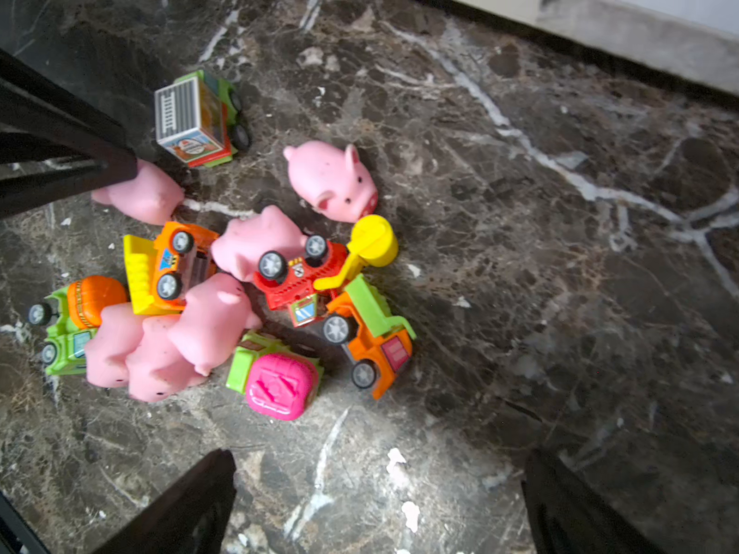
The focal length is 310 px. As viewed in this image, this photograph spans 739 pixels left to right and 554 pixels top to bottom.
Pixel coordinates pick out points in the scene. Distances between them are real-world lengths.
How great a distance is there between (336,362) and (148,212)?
0.139 m

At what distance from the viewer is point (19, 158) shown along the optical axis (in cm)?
17.6

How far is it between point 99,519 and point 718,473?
1.062 ft

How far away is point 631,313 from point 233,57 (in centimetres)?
26.3

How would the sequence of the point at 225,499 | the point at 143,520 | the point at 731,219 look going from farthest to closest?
the point at 731,219
the point at 225,499
the point at 143,520

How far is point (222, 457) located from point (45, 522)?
22.3 cm

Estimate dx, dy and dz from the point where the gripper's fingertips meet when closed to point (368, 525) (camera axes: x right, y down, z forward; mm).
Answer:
(-2, 64, 59)

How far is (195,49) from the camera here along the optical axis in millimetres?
213

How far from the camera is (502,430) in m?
0.145

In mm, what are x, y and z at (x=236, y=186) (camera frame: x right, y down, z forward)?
(-82, -52, 194)

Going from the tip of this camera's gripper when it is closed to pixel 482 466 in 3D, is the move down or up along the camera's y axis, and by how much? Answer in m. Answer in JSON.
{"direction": "down", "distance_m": 0.031}

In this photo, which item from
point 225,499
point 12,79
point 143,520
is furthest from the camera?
point 12,79

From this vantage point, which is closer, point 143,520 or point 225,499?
point 143,520

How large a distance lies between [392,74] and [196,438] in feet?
0.742

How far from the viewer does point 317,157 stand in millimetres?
156

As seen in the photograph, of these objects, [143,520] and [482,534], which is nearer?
[143,520]

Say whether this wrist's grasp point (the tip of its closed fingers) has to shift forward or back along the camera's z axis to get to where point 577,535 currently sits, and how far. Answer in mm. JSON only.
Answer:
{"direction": "back", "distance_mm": 27}

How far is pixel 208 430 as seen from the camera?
0.180 metres

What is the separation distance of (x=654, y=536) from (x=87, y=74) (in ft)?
1.375

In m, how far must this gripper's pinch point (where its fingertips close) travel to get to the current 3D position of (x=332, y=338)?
0.054

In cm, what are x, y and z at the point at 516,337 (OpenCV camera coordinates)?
(7.1, 2.7, 14.8)

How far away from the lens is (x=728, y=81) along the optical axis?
0.307 ft

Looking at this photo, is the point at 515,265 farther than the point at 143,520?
Yes

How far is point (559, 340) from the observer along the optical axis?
0.144m

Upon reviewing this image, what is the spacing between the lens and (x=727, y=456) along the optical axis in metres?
0.125

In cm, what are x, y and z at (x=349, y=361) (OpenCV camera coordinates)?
(-1.1, 4.2, 16.5)

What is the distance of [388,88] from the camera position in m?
0.178
